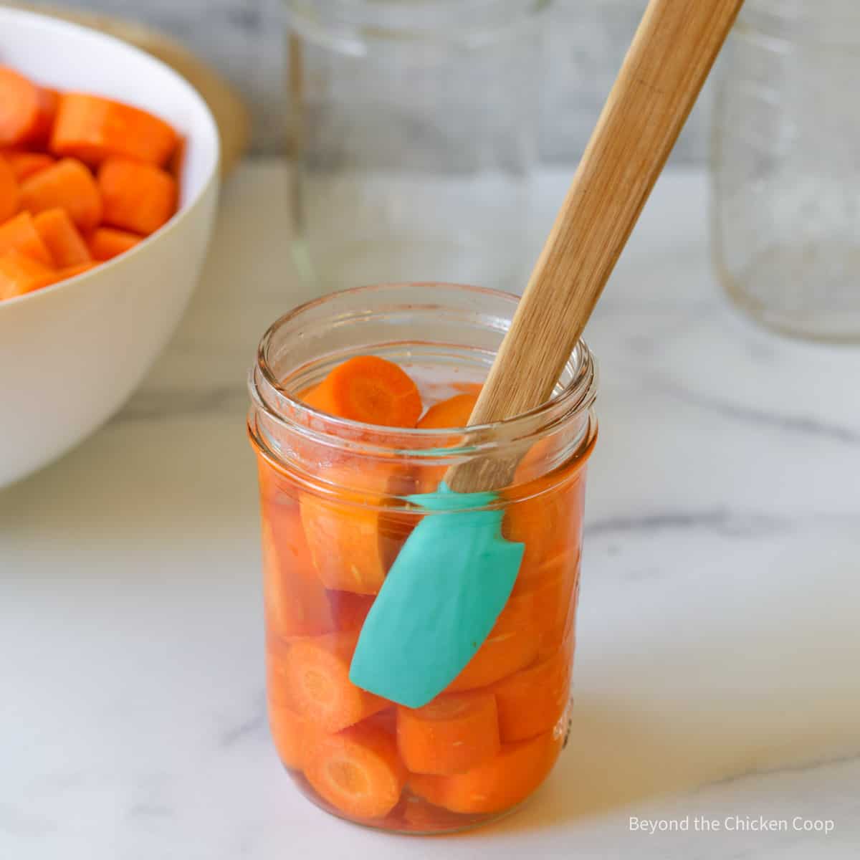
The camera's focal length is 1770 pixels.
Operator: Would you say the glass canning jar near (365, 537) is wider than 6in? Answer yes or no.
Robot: No
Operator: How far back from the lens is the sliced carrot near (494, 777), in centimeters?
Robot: 43.4cm
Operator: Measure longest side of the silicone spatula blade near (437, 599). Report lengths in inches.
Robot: 2.1in
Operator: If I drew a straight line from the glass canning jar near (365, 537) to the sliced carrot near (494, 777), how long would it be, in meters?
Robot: 0.072m
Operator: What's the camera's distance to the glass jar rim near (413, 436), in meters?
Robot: 0.399m
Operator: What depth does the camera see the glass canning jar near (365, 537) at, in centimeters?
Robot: 41.1cm
